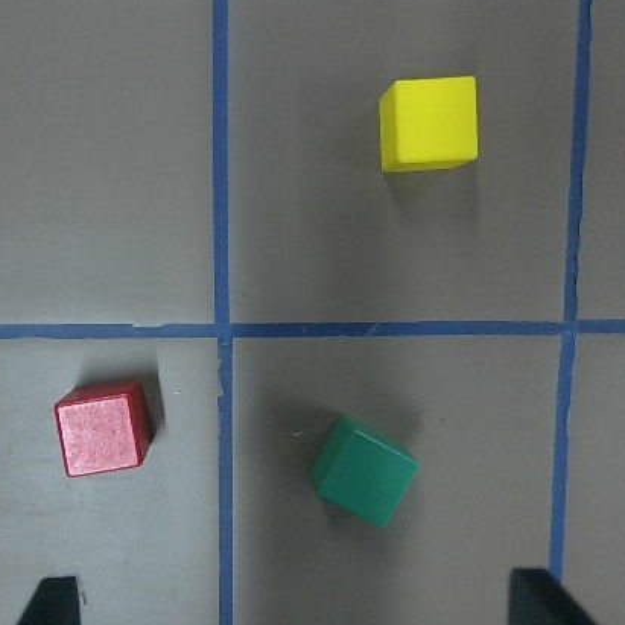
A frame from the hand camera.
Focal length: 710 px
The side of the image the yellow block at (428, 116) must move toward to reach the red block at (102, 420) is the left.
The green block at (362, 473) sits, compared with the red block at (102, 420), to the right in the photo.
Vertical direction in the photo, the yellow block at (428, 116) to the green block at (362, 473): down.
